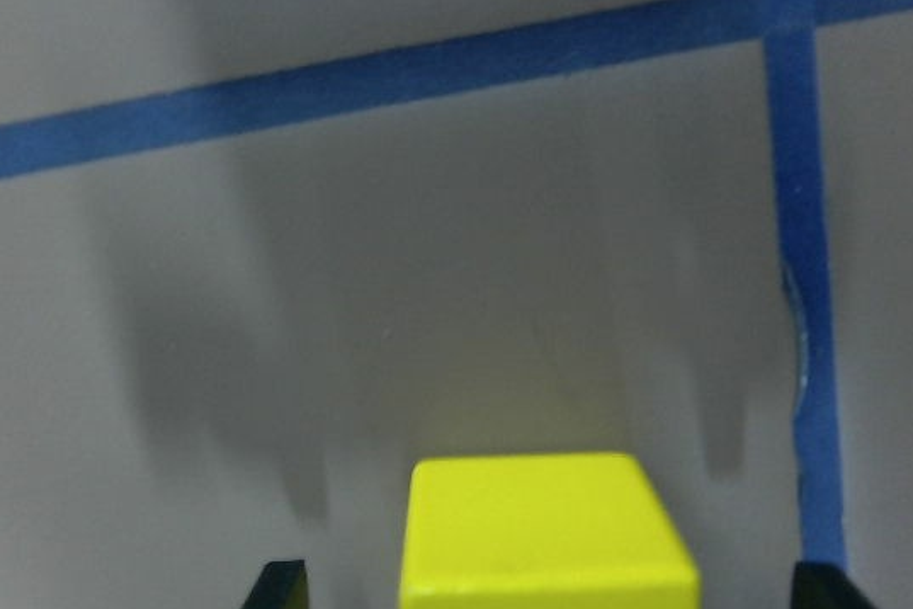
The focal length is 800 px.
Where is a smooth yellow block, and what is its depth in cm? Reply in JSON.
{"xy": [551, 596], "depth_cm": 13.9}
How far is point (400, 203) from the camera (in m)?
0.172
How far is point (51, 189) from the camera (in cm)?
17.1
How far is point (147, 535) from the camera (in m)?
0.191
